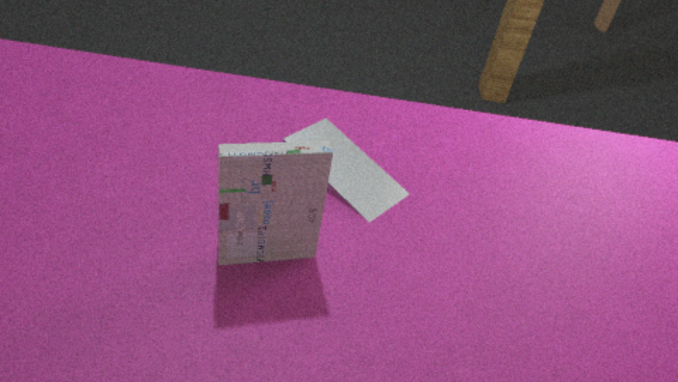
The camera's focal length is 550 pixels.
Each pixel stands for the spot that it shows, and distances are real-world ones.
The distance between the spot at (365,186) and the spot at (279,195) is 20.1 centimeters.
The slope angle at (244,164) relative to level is 90 degrees.
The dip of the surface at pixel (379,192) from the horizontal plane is 11 degrees.
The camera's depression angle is 41 degrees.
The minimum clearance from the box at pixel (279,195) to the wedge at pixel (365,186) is 8.4 centimeters.
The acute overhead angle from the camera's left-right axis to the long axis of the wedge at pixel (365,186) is 43 degrees.
